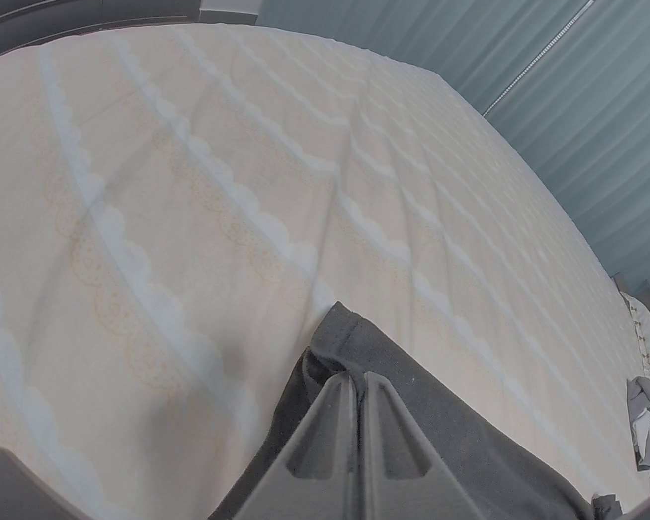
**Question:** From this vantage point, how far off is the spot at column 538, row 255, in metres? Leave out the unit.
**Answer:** 0.357

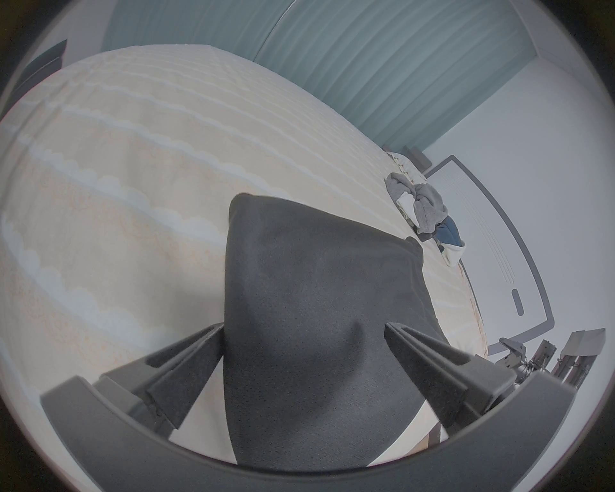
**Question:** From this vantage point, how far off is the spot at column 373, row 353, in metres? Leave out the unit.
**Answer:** 0.124

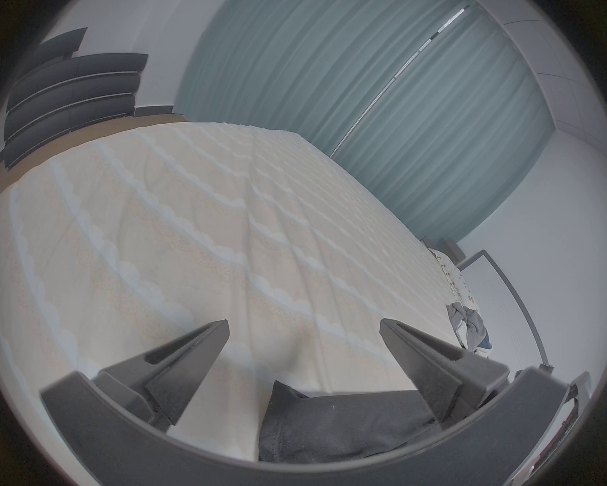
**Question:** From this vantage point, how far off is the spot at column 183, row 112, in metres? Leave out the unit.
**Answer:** 1.136

